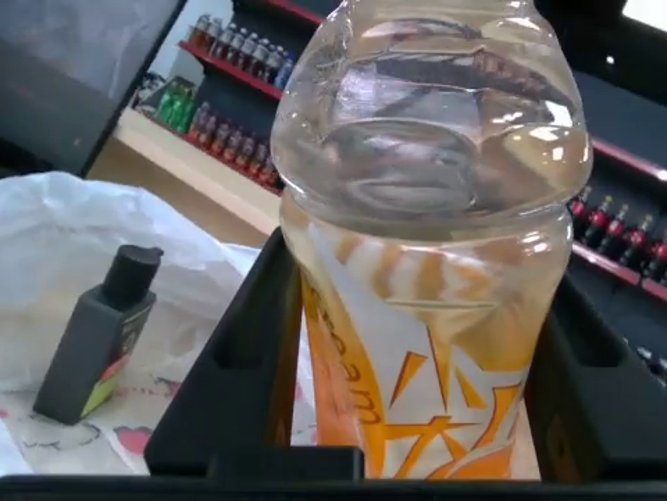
The distance from the camera to the surface at (223,95) comes out to two hundred twenty-five centimetres.
Along the camera's viewing axis, the surface at (28,189) is thirty-three centimetres out.
The real-world distance between the surface at (28,189) and the surface at (217,57) is approximately one hundred ninety-one centimetres.
Going straight from the surface at (281,57) to the surface at (223,95) covers forty centimetres.
The vector from the surface at (35,322) to the surface at (93,306) has a length of ten centimetres.
The surface at (35,322) appears at a camera distance of thirty-seven centimetres.
Weighing the surface at (93,306) against the surface at (281,57) for camera distance, the nearer is the surface at (93,306).
